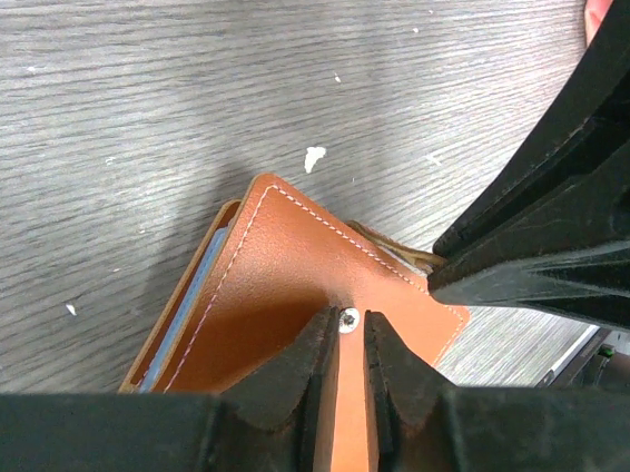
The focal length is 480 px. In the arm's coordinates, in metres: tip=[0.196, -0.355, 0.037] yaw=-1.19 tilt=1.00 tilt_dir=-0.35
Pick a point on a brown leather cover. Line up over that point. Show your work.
Brown leather cover: pixel (295, 264)
Spot straight below the gripper: (301, 304)
Gap right in the picture ≈ -0.018 m
Gap up in the picture ≈ 0.019 m
Picture right, in the arm's axes = (cos(yaw), sin(yaw)) = (cos(-1.19), sin(-1.19)) = (0.372, -0.928)
Picture up, in the arm's axes = (-sin(yaw), cos(yaw)) = (0.928, 0.372)
Move = gap right × picture right + gap up × picture up = -0.018 × (0.372, -0.928) + 0.019 × (0.928, 0.372) = (0.011, 0.024) m
Goal = tip + move = (0.196, -0.355) + (0.011, 0.024) = (0.207, -0.331) m
Distance to move = √(0.011² + 0.024²) = 0.026 m
Lined up before moving (within 0.02 m)? 0.026 ≥ 0.02, so no
